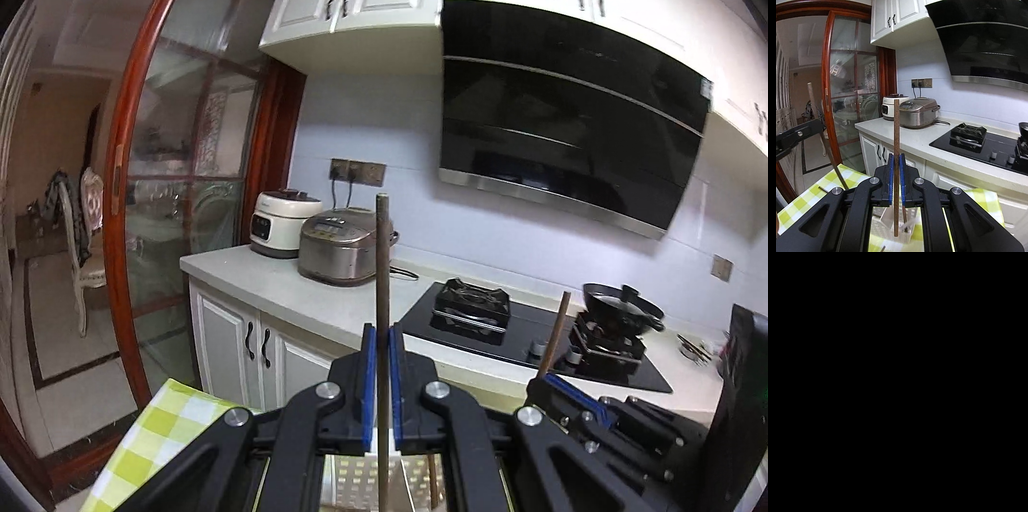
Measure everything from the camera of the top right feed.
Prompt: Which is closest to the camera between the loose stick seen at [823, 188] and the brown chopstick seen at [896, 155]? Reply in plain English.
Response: Of the loose stick seen at [823, 188] and the brown chopstick seen at [896, 155], the one in front from the camera's view is the brown chopstick.

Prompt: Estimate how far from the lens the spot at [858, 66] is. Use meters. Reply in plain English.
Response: Seen from the camera, the spot at [858, 66] lies at a depth of 1.152 meters.

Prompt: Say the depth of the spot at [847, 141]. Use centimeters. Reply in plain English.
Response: Seen from the camera, the spot at [847, 141] lies at a depth of 123.2 centimeters.

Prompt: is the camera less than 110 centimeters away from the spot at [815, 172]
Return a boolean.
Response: false

